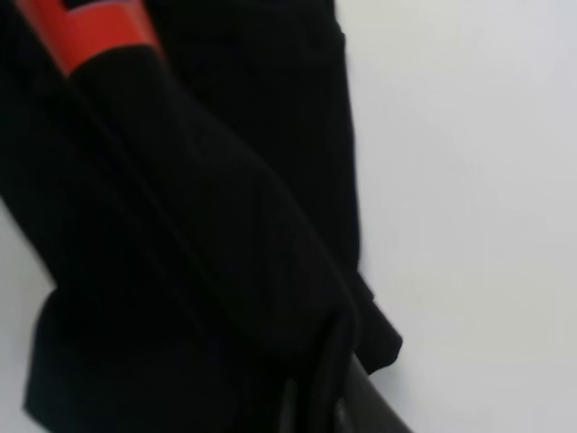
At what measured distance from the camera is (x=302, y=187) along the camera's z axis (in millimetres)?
226

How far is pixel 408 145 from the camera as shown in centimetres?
24.7

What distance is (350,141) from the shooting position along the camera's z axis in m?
0.235

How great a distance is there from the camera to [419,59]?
24.6 cm

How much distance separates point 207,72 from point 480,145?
132 millimetres

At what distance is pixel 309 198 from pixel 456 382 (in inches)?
4.68

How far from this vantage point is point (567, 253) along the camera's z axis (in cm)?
28.0

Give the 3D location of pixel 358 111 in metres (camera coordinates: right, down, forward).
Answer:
(0.032, -0.048, 0.238)

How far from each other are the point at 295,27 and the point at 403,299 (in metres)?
0.129

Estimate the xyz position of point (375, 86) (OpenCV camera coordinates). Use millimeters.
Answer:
(39, -59, 240)

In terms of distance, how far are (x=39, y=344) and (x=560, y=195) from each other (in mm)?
248

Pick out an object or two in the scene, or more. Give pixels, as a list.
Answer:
- cloth [180,235]

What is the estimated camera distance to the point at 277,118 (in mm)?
226

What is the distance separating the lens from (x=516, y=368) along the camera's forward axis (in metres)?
0.275

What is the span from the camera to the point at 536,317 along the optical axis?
27.7 centimetres
